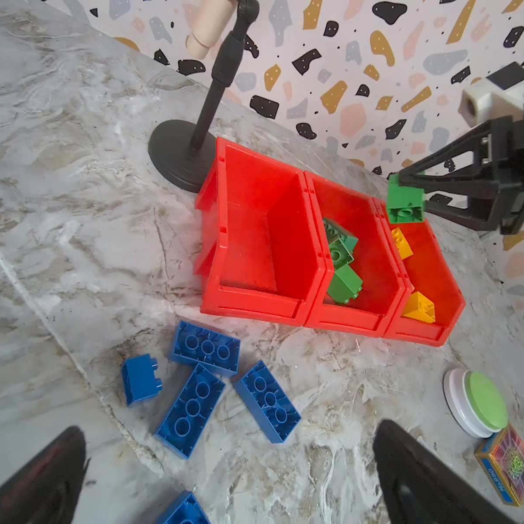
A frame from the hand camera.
A grasp on the blue brick at (276,415) requires a jaw opening of about 3.7 cm.
Of the two, the long blue lego at (180,506) and the blue brick at (276,415), the farther is the blue brick.
The range from the camera to the black round-based stand at (183,164) is 37.5 cm.
